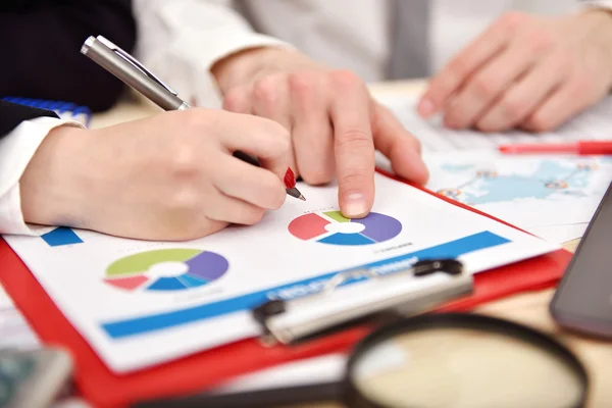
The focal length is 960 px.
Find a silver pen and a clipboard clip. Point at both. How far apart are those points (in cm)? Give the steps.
Silver pen: pixel (148, 85), depth ≈ 47.4 cm
Clipboard clip: pixel (362, 300), depth ≈ 37.3 cm
Gap across the image ≈ 13.9 cm
Depth gap = 47.4 − 37.3 = 10.1 cm
Distance = √(gap across the image² + depth gap²) = √(13.9² + 10.1²) = 17.2 cm
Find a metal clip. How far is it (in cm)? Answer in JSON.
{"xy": [126, 59], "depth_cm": 47.0}
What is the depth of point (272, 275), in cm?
40.1
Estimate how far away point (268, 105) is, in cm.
53.1
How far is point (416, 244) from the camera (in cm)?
43.0
